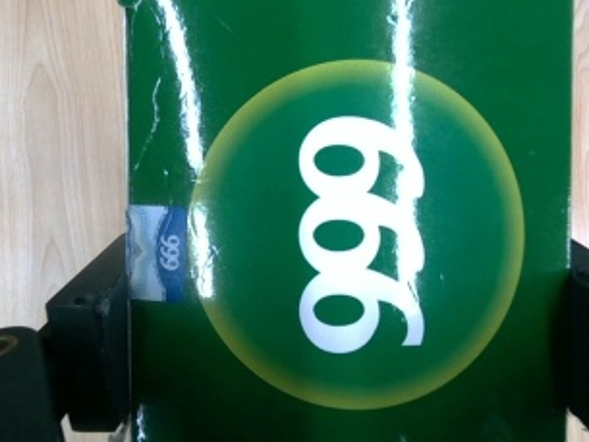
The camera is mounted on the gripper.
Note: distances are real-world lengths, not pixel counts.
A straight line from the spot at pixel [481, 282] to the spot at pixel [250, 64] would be 5 cm long.
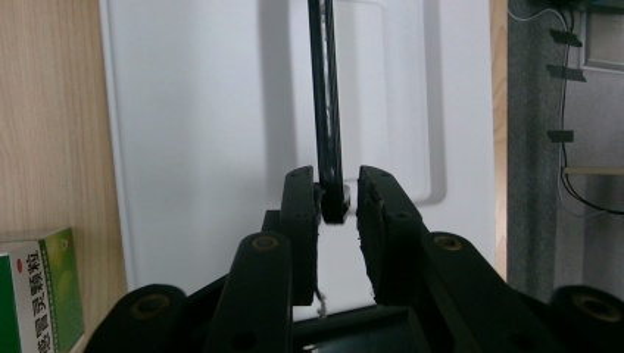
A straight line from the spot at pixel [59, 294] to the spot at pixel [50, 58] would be 16 cm long.
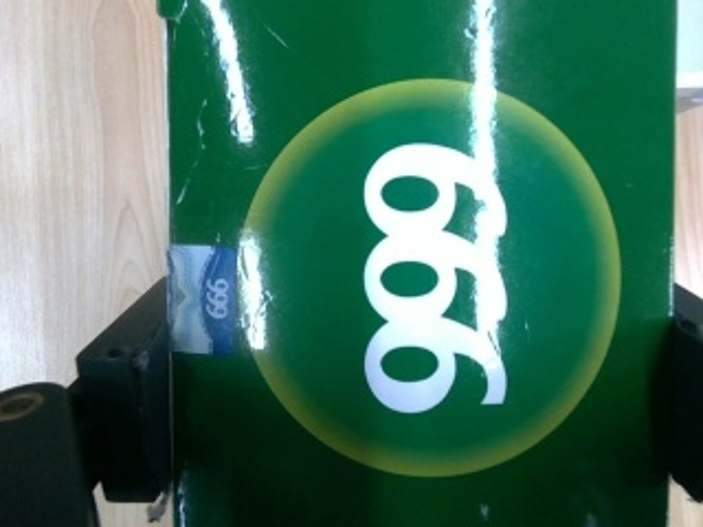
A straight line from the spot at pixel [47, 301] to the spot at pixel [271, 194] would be 25 cm long.
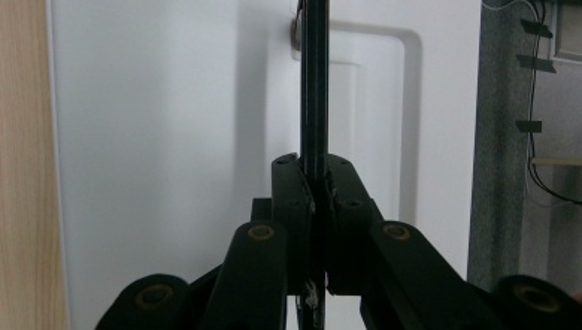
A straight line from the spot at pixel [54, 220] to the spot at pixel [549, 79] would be 161 cm long.
